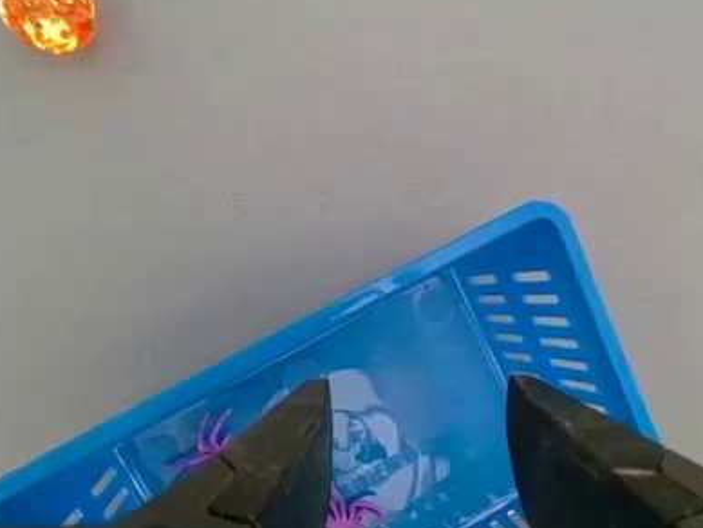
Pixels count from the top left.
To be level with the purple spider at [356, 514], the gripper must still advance 0.065 meters.
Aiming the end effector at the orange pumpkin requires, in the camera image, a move up.
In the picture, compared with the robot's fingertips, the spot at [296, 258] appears higher.
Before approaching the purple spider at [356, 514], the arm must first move 0.011 meters to the left and 0.077 meters down.
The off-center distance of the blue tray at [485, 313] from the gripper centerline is 0.031 meters to the right.
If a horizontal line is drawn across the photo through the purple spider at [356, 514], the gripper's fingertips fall above it.
